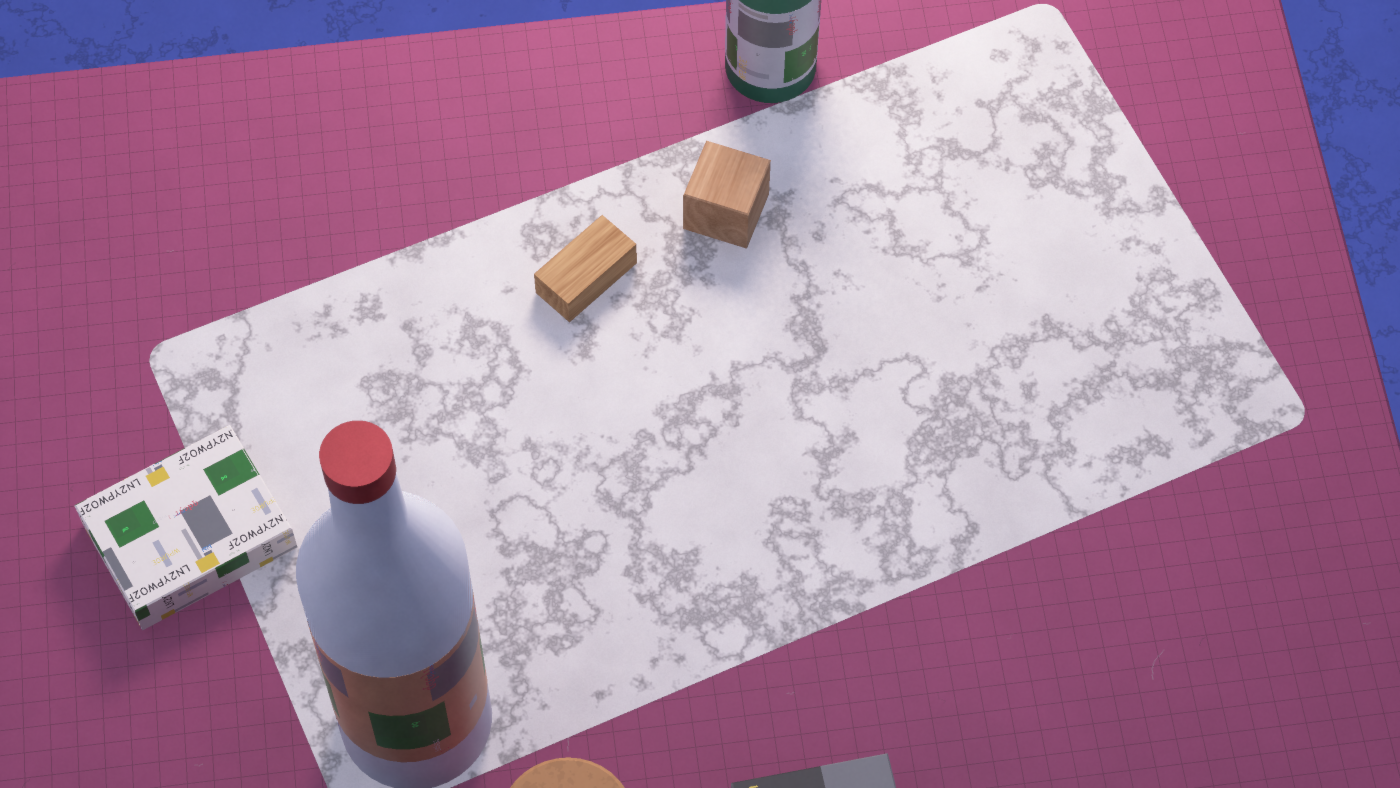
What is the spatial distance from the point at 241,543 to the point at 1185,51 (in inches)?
23.47

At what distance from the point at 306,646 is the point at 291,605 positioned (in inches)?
0.95

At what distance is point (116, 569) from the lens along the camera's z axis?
146.2 cm

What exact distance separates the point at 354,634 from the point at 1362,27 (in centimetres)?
143.8

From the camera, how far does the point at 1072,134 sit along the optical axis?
1612 millimetres

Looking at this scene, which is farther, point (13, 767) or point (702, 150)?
point (702, 150)

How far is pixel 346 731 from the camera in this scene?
139.9cm

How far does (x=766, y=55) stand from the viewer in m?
1.58

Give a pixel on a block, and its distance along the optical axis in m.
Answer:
[585,268], 1.548 m

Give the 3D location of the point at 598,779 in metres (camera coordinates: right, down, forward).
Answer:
(-0.047, 0.177, 1.333)

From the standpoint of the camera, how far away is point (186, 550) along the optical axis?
1.47m

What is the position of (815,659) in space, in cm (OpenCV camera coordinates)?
(5.8, 13.4, 146.9)

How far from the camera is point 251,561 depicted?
4.849 ft

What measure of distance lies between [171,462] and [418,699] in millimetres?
237

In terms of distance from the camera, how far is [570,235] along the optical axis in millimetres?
1581

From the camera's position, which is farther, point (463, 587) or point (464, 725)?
point (464, 725)

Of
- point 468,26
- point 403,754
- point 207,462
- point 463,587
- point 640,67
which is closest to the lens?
point 463,587

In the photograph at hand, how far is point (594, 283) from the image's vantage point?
154.7 cm
